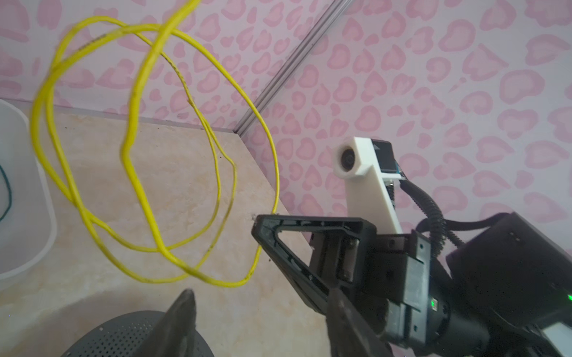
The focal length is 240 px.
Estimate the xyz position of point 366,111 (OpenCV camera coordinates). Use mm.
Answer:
(233, -186, 738)

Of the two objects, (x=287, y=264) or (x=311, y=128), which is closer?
(x=287, y=264)

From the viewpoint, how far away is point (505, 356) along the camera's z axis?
0.209 m

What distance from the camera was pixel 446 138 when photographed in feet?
2.175

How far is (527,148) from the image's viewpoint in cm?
60.2

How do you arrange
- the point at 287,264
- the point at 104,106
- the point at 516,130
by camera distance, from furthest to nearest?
1. the point at 516,130
2. the point at 104,106
3. the point at 287,264

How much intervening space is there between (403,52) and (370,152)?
0.605 metres

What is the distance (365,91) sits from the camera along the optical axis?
733 millimetres

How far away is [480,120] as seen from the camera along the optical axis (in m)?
0.631

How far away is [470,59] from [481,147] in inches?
7.88

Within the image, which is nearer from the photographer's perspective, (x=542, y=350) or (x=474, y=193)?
(x=542, y=350)

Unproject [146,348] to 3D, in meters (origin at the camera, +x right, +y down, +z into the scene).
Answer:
(-0.038, 0.043, 0.065)

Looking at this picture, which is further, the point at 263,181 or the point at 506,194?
the point at 263,181

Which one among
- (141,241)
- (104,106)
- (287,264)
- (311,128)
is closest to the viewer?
(287,264)

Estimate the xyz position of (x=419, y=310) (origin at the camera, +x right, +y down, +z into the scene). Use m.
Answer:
(0.079, 0.074, 0.160)

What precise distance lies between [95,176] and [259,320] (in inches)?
15.36

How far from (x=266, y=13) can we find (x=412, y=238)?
24.24 inches

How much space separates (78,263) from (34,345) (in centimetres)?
9.1

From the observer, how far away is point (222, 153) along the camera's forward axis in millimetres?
722

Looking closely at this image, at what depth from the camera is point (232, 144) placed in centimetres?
80.1

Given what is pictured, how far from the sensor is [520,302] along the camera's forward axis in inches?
6.89

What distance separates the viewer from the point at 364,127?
74.4 centimetres

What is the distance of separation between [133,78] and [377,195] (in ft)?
1.793
